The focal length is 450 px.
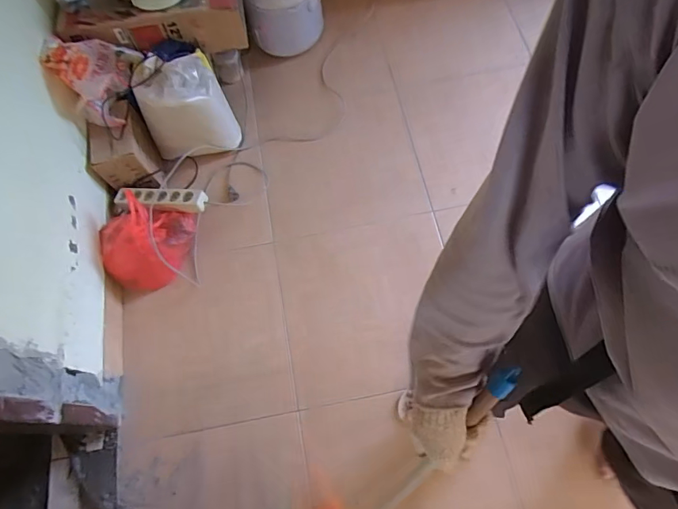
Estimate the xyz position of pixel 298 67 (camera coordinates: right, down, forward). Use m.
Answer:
(-0.144, -0.664, 1.609)

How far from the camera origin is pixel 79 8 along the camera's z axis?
3.832 feet

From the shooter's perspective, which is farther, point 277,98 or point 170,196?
point 277,98

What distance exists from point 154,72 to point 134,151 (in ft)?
0.739

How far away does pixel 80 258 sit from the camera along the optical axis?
1130 millimetres

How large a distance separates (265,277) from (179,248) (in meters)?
0.260

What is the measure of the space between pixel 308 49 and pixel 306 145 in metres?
0.377

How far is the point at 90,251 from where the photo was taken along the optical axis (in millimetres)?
1170

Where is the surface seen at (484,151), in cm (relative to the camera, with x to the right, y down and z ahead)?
(45.6, -32.5, 142.2)

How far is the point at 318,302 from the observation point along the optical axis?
130.3 centimetres

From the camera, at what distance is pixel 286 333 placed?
1.255 m

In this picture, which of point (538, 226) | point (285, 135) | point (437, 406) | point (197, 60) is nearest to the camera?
point (538, 226)

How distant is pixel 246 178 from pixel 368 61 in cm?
63.4

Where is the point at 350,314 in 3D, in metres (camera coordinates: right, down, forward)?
(0.034, 0.169, 1.286)

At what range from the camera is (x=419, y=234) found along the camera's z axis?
136.3cm

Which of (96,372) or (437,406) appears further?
(96,372)

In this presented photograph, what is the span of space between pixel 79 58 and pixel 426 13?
46.12 inches

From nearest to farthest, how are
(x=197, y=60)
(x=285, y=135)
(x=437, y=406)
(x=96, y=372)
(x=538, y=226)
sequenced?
(x=538, y=226), (x=437, y=406), (x=96, y=372), (x=197, y=60), (x=285, y=135)

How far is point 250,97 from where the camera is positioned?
1.557 metres

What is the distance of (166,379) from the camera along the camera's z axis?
47.60 inches

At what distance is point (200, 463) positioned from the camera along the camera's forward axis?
113.6 centimetres

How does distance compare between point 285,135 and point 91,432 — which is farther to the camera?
point 285,135

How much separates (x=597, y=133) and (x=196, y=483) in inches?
46.79
